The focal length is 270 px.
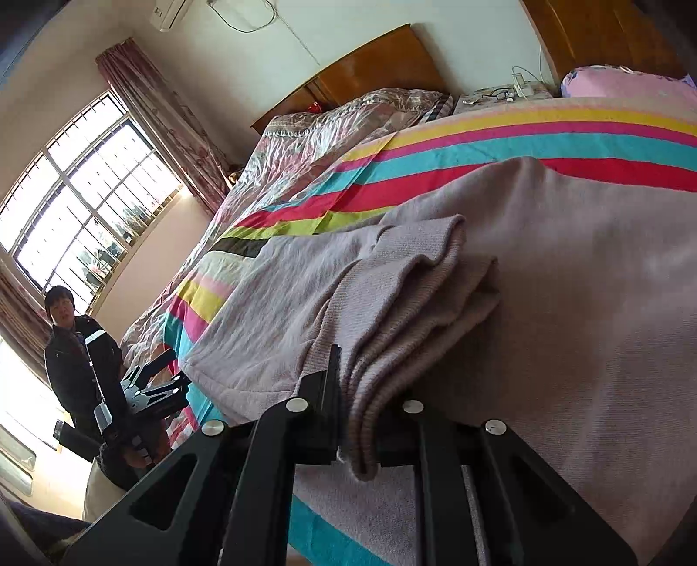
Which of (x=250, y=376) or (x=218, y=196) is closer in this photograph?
(x=250, y=376)

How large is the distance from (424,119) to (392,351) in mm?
1209

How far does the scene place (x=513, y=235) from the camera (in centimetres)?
16.0

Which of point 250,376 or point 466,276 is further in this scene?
point 250,376

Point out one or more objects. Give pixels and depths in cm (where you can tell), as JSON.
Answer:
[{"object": "person", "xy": [73, 348]}, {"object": "folded pants", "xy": [566, 327], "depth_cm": 10.8}]

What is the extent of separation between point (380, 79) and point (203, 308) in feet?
4.99

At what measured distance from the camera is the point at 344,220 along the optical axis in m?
0.33

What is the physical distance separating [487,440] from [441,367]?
0.08m

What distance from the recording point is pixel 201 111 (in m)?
1.87

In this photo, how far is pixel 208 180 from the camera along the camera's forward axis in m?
1.92

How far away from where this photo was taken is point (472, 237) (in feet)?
0.59

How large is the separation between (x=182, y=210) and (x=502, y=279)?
8.126 feet

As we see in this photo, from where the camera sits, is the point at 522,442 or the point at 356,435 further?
the point at 356,435

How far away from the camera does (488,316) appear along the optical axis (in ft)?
0.46

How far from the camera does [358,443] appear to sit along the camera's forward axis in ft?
0.27

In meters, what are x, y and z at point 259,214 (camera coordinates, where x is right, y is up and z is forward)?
(-0.219, 0.179, 0.606)

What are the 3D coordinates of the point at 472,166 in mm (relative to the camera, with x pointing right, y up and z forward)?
(137, 138, 258)

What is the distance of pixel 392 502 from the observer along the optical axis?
0.342 feet
